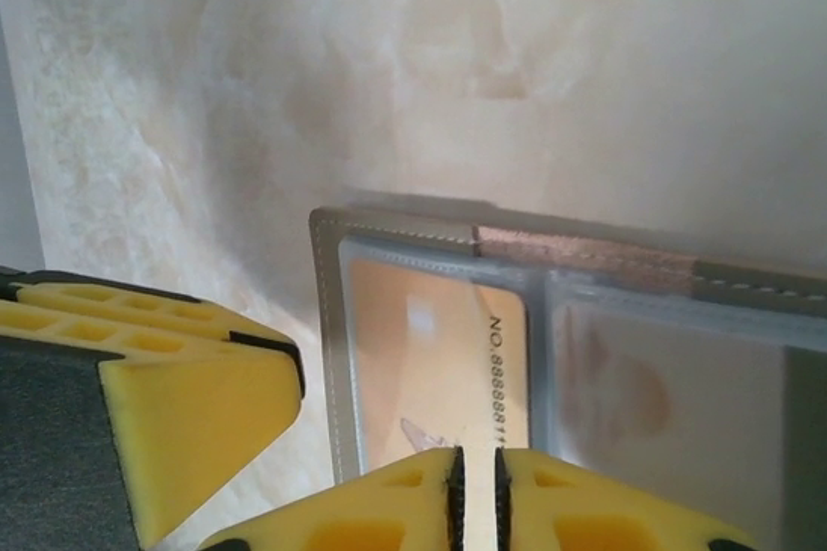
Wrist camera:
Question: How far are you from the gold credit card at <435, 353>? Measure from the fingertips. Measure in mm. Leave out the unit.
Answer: 41

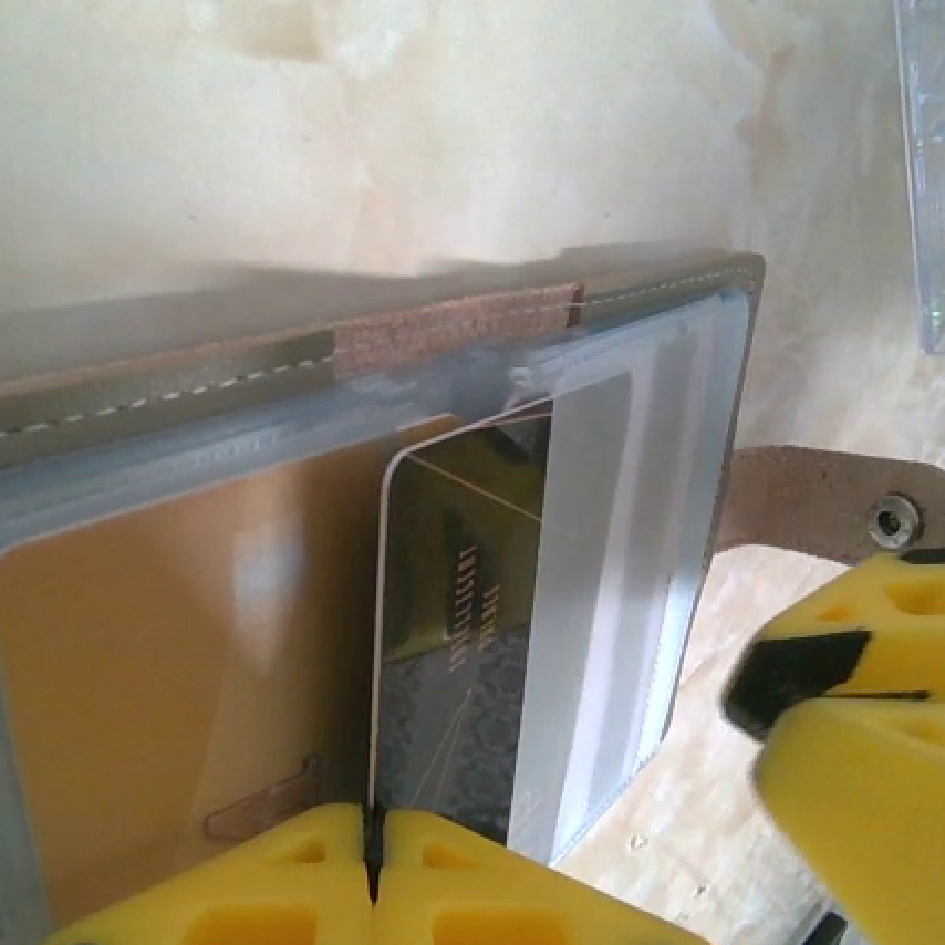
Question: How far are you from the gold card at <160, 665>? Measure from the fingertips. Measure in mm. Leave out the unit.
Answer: 34

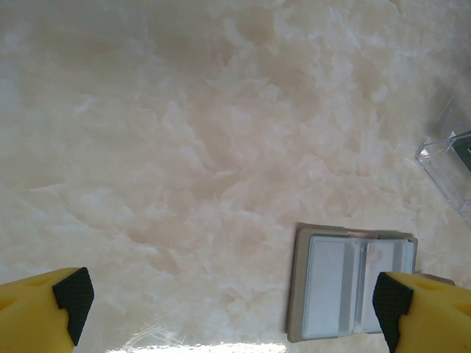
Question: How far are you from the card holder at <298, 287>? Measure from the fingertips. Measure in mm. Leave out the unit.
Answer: 193

